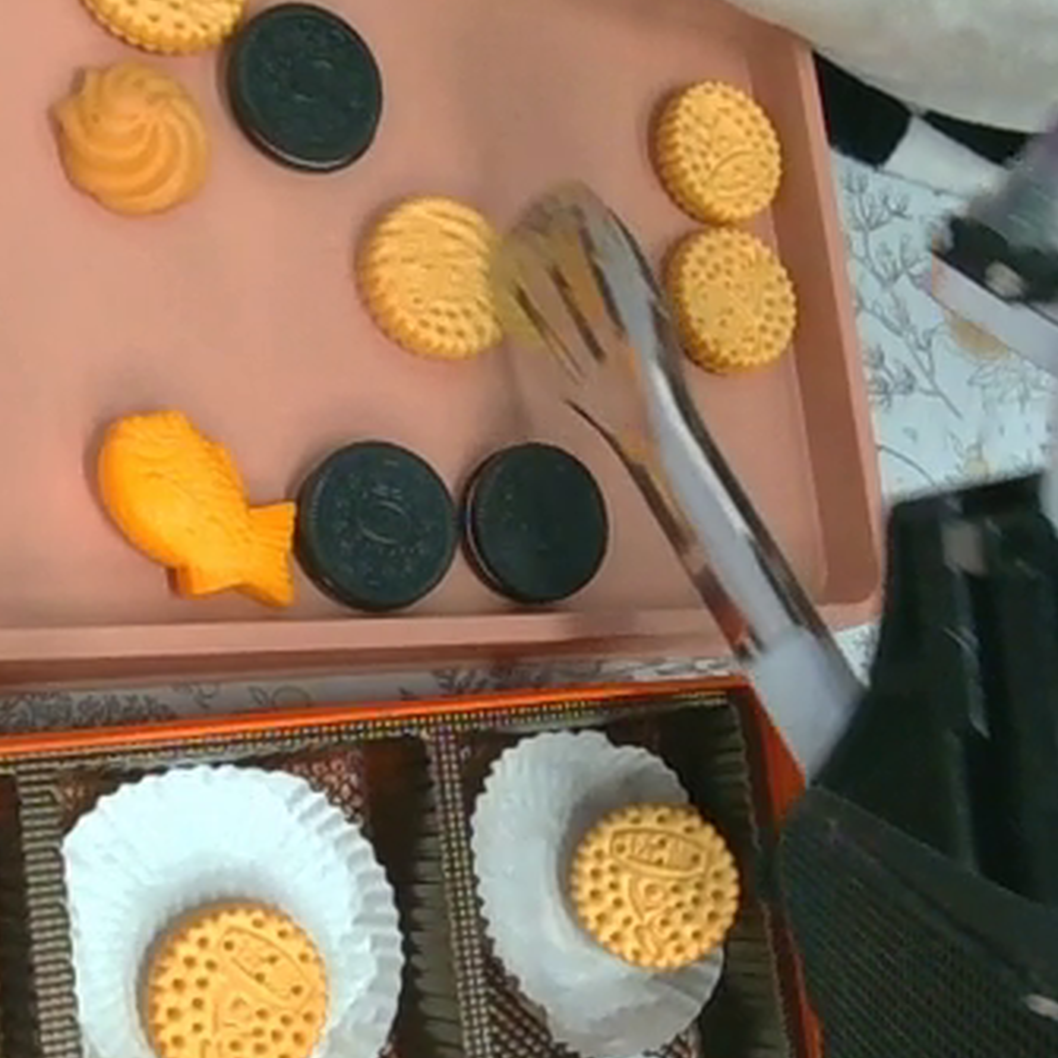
Looking at the black cookie at (304, 74), how wide is it? -> around 0.046 meters
the depth at the black cookie at (304, 74)? -> around 0.381 meters
how far is it the orange cookie at (238, 974) to the black cookie at (304, 74) -> around 0.247 meters
